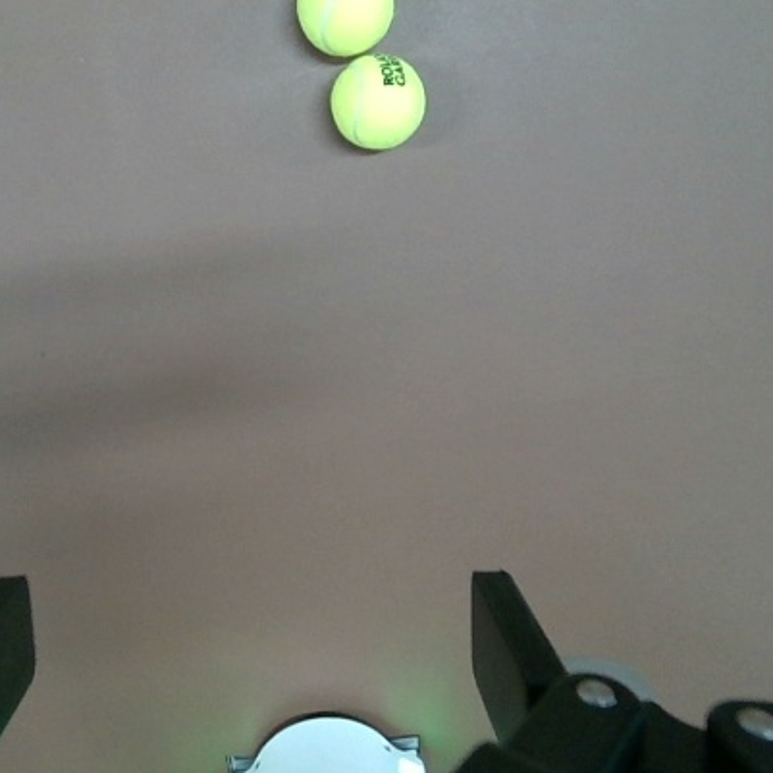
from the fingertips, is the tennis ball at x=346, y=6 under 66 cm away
Yes
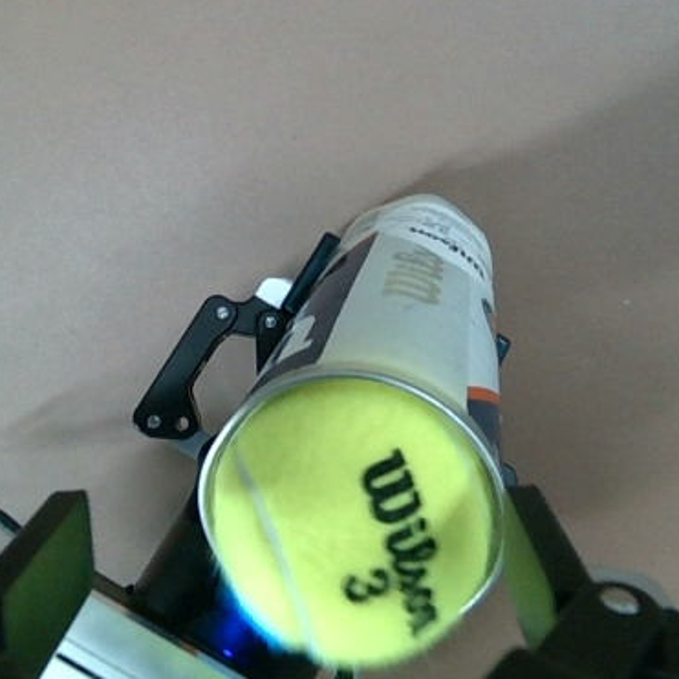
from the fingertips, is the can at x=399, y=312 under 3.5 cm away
No
